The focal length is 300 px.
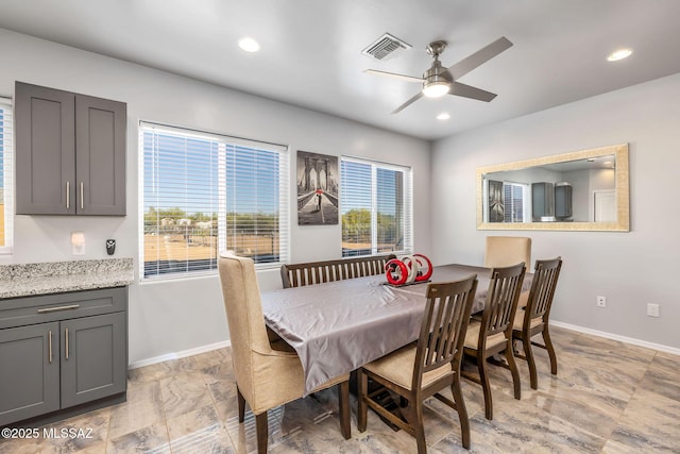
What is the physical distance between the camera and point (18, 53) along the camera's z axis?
7.46 ft

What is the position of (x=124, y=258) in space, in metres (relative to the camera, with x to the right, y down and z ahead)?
(-1.87, 0.28, 2.63)

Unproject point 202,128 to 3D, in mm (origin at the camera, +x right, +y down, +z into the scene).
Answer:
(-1384, -994, 3039)

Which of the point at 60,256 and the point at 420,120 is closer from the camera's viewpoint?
the point at 60,256

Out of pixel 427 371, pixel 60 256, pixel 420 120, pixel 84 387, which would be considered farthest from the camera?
pixel 420 120

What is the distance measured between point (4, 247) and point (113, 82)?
60.9 inches

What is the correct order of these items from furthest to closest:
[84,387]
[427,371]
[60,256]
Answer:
1. [60,256]
2. [84,387]
3. [427,371]

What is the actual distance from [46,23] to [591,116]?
514 centimetres

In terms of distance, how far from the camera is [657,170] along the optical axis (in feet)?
10.0

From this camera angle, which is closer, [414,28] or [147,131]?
[414,28]

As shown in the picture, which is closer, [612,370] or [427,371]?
[427,371]

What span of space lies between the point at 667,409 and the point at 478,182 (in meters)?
3.13

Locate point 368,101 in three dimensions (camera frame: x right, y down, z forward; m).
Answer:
(0.33, -1.46, 3.51)

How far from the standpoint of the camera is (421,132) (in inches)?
187

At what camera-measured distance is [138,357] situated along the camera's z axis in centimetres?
272

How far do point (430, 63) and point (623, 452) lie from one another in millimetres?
2974

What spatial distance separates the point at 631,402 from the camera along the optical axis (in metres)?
2.14

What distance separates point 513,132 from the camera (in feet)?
13.6

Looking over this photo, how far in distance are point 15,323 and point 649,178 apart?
17.7 ft

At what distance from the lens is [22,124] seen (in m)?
2.10

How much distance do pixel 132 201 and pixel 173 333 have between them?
128 cm

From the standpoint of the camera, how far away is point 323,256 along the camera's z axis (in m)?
3.90

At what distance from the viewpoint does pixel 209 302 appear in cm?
309
